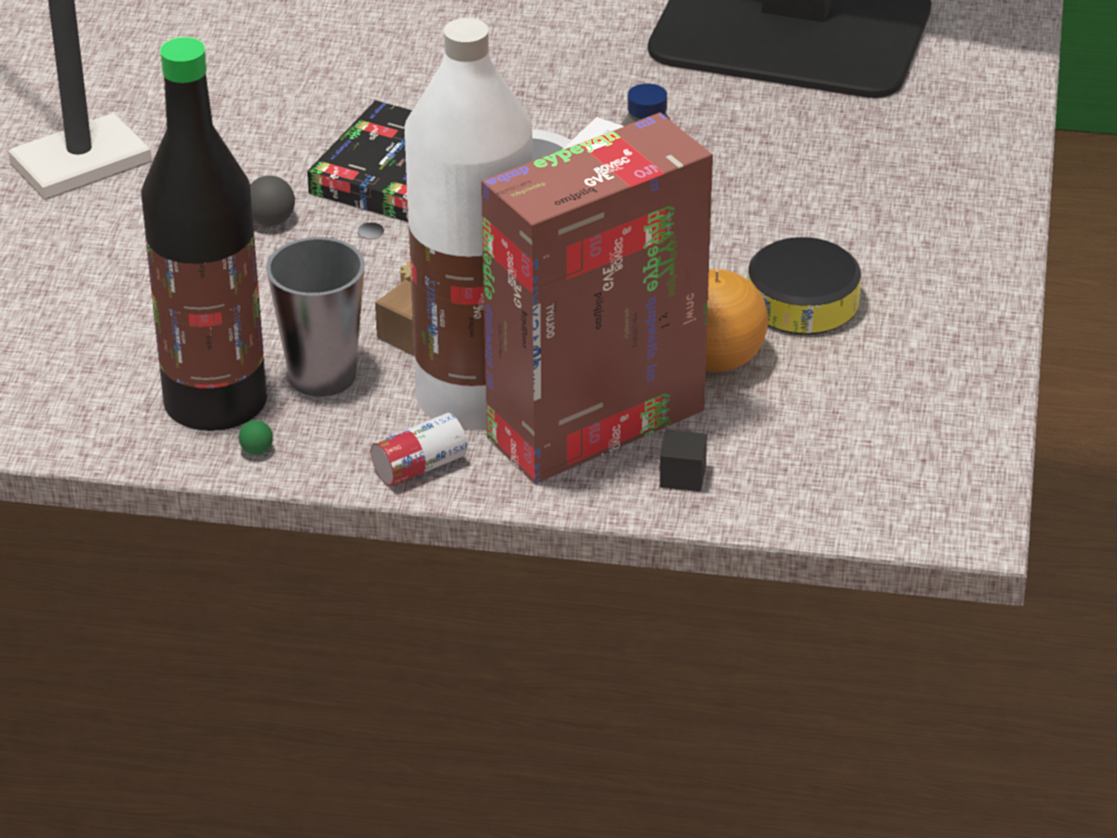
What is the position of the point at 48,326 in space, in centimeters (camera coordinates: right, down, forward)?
(-38.5, -7.0, 234.5)

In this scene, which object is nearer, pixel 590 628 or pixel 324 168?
pixel 324 168

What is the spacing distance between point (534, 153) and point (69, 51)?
0.374 meters

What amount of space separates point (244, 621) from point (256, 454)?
0.996m

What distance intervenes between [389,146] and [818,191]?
34.5 cm

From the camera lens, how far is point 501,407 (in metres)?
2.200

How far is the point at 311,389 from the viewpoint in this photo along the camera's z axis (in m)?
2.274

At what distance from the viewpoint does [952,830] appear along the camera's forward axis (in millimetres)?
2965

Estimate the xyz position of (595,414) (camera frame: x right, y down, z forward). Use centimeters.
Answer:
(2.6, -0.3, 219.7)

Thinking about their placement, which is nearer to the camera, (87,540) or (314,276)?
(314,276)

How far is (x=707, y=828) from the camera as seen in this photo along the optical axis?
2.967m

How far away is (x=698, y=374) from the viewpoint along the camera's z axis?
223.8 cm

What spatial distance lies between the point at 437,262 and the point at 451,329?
57 millimetres

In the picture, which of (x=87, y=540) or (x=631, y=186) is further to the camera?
(x=87, y=540)

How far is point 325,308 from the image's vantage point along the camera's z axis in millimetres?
2217

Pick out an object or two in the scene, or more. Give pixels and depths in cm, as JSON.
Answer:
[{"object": "ball", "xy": [271, 200], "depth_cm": 241.7}]

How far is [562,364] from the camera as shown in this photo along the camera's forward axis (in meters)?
2.148

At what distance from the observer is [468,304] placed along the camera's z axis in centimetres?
217.7
